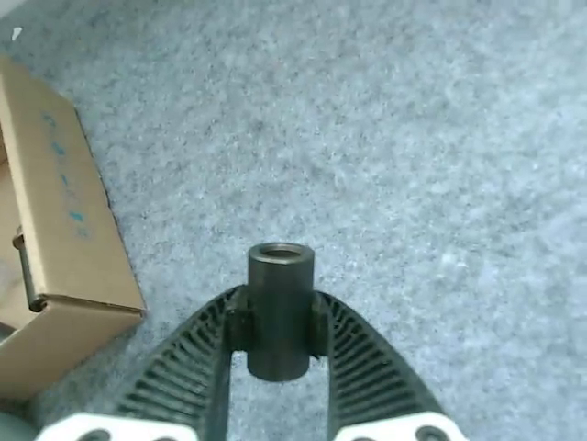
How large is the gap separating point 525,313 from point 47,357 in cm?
18.9

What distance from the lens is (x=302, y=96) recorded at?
198 millimetres

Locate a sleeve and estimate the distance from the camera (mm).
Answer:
(280, 313), 108 mm

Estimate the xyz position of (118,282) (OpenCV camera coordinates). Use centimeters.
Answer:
(-8.4, 2.8, 18.7)

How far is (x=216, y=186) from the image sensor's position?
0.656ft

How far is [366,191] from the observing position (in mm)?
172

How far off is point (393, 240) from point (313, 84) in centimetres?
8.6

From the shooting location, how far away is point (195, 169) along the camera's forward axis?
0.208 m

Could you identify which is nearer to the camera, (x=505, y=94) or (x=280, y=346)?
(x=280, y=346)

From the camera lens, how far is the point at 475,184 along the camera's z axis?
157 millimetres

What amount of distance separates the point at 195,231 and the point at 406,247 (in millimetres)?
99

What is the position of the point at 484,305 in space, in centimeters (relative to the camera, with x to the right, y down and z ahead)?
(6.2, 2.9, 14.3)

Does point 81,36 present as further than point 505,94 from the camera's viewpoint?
Yes

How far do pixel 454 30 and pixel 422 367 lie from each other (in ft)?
0.458

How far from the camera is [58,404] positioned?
195 millimetres

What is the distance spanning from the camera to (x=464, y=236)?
153 millimetres

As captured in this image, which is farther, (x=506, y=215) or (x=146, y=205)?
(x=146, y=205)

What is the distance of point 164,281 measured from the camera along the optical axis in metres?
0.194
